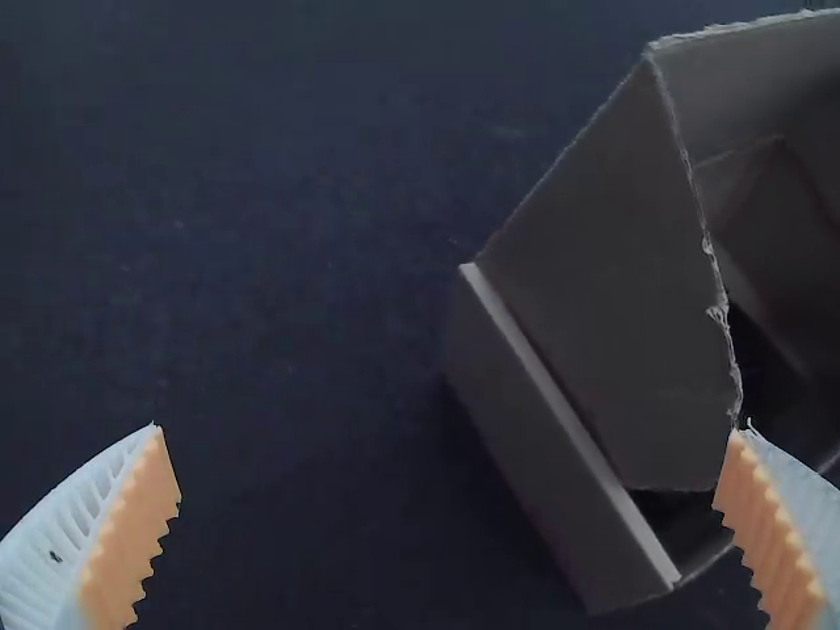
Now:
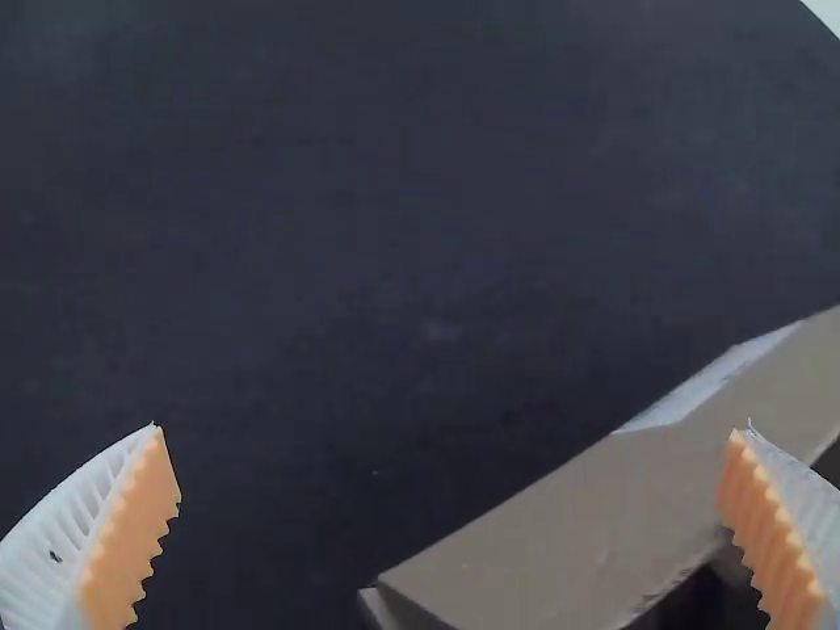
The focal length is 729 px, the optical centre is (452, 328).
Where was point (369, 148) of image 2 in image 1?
out of view
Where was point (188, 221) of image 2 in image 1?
[278, 44]
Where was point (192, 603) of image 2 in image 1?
[260, 355]
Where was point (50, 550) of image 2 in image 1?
on the gripper
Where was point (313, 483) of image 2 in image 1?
[390, 247]
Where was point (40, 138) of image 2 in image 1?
out of view
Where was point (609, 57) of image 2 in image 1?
out of view
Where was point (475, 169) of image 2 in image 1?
[539, 21]
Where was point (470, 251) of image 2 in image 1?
[536, 78]
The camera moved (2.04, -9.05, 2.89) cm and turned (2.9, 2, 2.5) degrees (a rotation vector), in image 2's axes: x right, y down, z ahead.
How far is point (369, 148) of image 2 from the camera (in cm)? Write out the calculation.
Match in image 1: out of view, so can't triangulate
Depth: about 42.8 cm
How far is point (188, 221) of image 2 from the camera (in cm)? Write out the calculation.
Match in image 1: (278, 44)
Lens distortion: too large to triangulate
Depth: about 38.7 cm
